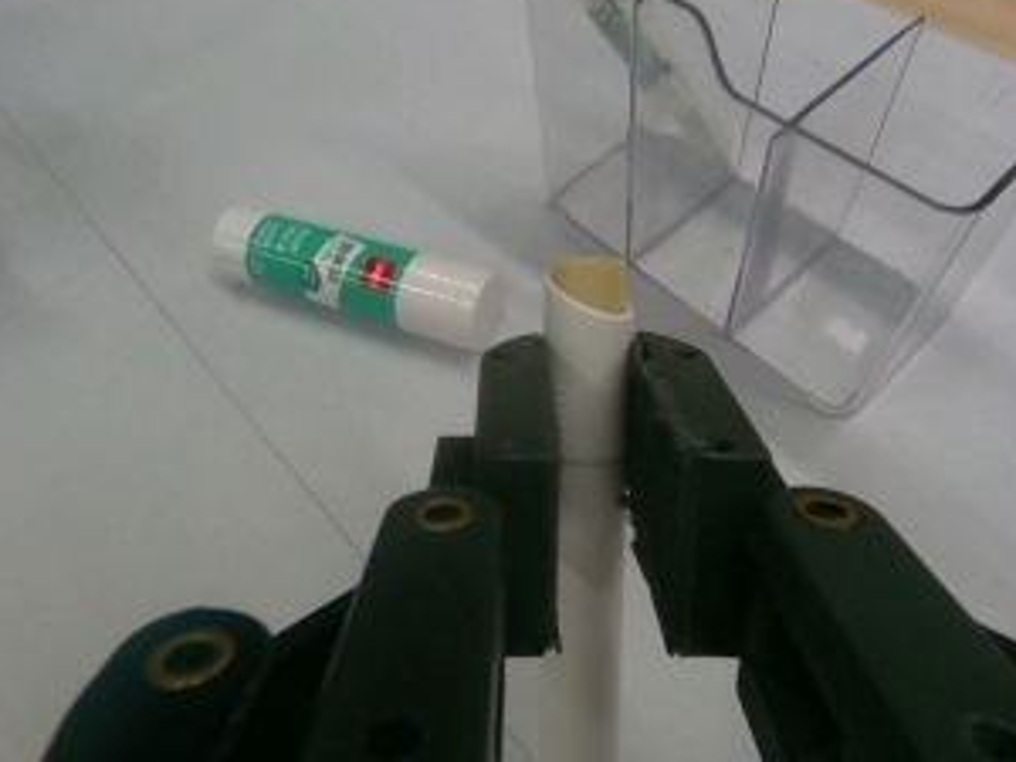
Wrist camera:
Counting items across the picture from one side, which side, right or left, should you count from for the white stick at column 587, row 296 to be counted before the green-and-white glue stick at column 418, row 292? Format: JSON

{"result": "right"}

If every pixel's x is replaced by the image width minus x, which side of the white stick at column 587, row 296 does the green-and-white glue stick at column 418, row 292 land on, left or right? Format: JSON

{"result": "right"}

